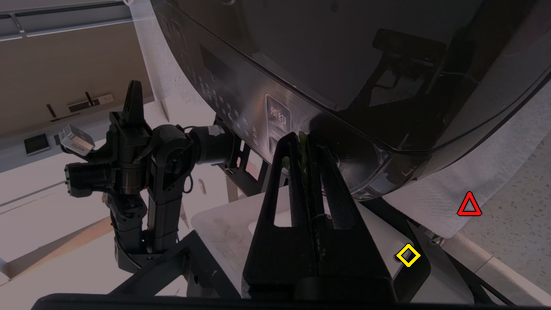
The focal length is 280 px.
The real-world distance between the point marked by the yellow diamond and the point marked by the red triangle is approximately 107 millimetres.
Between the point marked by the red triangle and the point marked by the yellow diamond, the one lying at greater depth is the point marked by the yellow diamond.
